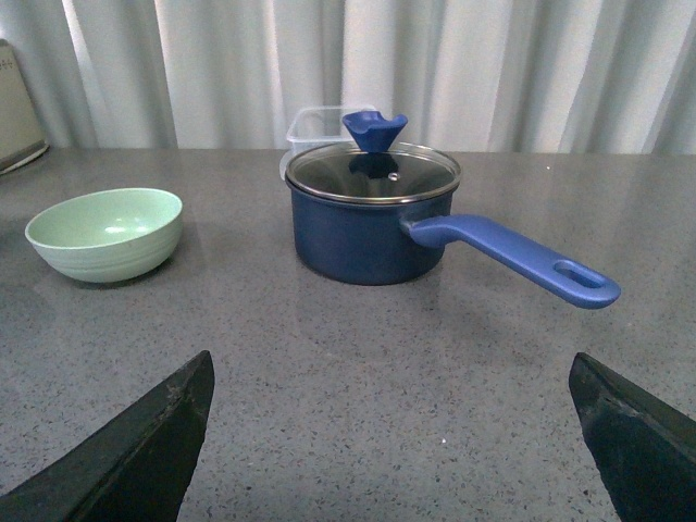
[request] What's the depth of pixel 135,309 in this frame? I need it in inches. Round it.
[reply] 15 inches
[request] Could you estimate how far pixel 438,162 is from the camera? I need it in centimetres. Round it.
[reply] 44 centimetres
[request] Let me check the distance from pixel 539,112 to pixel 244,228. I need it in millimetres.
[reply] 578 millimetres
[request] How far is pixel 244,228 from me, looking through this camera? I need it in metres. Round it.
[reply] 0.51 metres
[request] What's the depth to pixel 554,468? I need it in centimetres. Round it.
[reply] 25 centimetres
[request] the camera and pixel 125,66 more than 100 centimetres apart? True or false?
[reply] false
